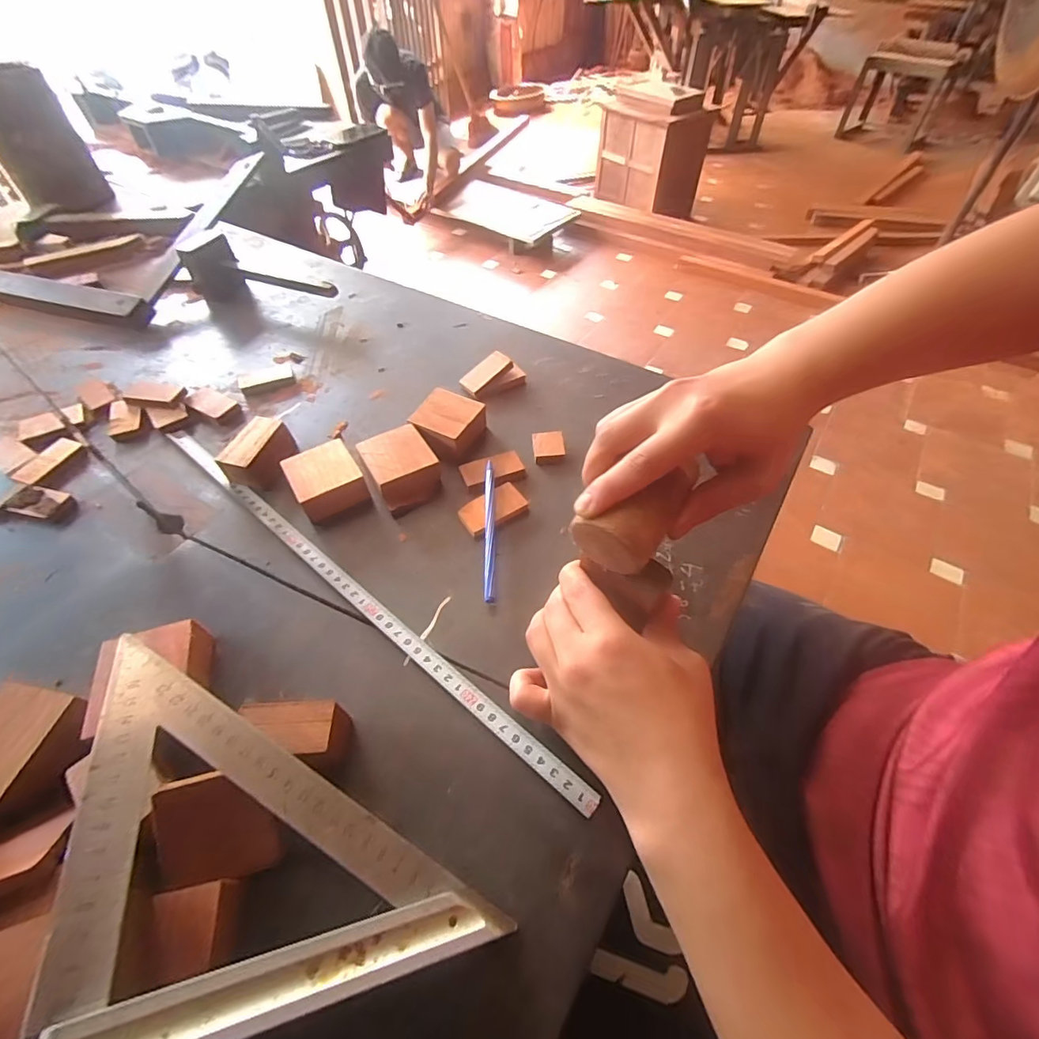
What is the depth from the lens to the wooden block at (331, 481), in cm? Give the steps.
Opposite edges: (310, 448), (342, 515)
Actual size parallel to the image plane ≈ 6.5 cm
Size in pixels = √((342 - 310)² + (515 - 448)²) = 74 px
Focal length ≈ 480 px
Distance from the camera = focal length × actual size / size in pixels = 480 × 6.5 / 74 = 42.2 cm
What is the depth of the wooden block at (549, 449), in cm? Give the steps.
Opposite edges: (532, 447), (565, 447)
Actual size parallel to the image plane ≈ 3.2 cm
Size in pixels = 565 - 532 = 33 px
Distance from the camera = focal length × actual size / size in pixels = 480 × 3.2 / 33 = 46.5 cm
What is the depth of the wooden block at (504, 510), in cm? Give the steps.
Opposite edges: (463, 527), (521, 493)
Actual size parallel to the image plane ≈ 5.7 cm
Size in pixels = √((521 - 463)² + (527 - 493)²) = 67 px
Distance from the camera = focal length × actual size / size in pixels = 480 × 5.7 / 67 = 40.8 cm
